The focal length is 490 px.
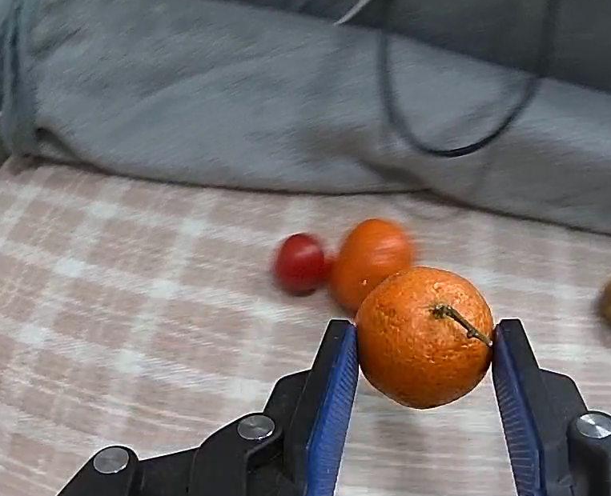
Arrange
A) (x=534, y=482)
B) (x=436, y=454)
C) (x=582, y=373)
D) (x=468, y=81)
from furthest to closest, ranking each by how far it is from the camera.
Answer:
(x=468, y=81), (x=582, y=373), (x=436, y=454), (x=534, y=482)

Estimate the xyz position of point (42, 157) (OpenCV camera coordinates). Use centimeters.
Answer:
(-15.9, -4.8, 25.9)

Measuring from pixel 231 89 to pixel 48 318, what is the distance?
14.4cm

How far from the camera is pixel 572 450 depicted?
0.225 ft

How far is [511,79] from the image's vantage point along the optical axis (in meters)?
0.232

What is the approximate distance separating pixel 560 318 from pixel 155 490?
214 millimetres

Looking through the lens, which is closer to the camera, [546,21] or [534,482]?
[534,482]

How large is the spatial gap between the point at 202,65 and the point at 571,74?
211 mm

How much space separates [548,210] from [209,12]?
0.221 m

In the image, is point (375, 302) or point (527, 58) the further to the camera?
point (527, 58)

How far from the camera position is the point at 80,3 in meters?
0.222

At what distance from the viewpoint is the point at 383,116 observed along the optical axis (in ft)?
0.776

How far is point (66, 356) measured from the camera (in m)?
0.191

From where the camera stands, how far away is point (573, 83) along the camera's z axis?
0.249 meters

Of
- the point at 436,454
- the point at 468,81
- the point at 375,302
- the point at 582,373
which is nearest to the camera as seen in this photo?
the point at 375,302

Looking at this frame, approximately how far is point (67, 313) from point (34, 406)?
1.80 inches

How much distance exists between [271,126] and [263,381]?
12.4cm

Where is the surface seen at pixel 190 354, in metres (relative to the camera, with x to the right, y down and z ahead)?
(-0.049, 0.044, 0.199)

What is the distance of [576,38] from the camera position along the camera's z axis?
0.743 feet

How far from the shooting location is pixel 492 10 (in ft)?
0.748

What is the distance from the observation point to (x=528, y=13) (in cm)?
22.3

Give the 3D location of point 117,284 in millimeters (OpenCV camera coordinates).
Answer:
(-88, 18, 216)

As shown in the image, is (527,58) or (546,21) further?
(527,58)
